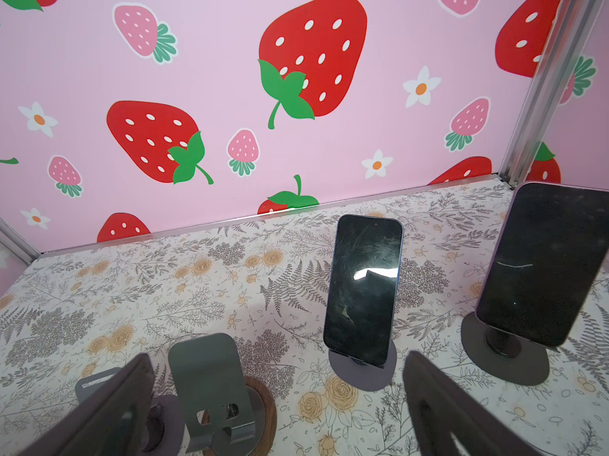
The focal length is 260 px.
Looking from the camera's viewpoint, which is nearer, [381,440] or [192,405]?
[192,405]

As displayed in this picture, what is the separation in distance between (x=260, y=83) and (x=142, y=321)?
1.477 ft

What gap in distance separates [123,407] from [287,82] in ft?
1.580

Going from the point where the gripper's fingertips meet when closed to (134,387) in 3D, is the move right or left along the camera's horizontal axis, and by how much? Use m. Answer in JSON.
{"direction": "left", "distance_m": 0.044}

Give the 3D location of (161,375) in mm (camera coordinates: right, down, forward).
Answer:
(-210, 202, 360)

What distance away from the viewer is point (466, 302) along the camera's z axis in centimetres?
38.4

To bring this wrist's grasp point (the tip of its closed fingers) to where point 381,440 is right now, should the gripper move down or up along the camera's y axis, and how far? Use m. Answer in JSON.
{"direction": "down", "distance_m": 0.163}

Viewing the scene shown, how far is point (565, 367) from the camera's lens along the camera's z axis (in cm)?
31.9

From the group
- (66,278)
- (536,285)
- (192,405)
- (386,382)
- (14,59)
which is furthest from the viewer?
(66,278)

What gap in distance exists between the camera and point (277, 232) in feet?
1.772

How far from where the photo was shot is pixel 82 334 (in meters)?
0.423

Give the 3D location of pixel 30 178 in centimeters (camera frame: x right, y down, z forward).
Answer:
(-61.9, -10.6, 51.2)

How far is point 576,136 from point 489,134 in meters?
0.117

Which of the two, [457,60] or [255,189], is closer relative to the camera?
[457,60]

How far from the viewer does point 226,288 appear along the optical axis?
0.455 m

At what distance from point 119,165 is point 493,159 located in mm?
802

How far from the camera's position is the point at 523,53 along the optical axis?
1.528 ft

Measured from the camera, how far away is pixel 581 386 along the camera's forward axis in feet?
1.005

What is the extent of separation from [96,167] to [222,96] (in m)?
0.328

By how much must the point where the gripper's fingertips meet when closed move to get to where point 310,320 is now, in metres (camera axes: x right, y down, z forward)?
(0.018, 0.082, 0.298)

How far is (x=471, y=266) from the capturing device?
1.394ft

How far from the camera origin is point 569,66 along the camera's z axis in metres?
0.452

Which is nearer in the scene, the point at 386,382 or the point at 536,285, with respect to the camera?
the point at 536,285

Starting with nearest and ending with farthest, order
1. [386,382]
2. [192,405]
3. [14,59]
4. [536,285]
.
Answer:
[192,405] → [536,285] → [386,382] → [14,59]

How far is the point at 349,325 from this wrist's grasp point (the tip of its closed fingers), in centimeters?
21.4

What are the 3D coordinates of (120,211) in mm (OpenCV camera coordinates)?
(-455, -38, 586)

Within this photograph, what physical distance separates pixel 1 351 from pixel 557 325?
820 mm
